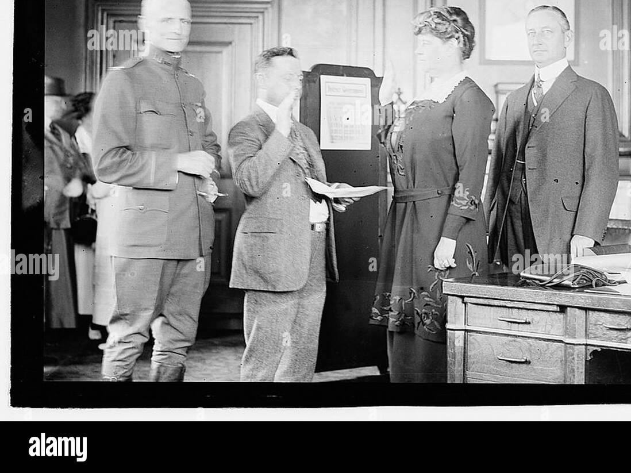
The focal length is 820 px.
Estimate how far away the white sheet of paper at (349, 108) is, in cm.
316.0
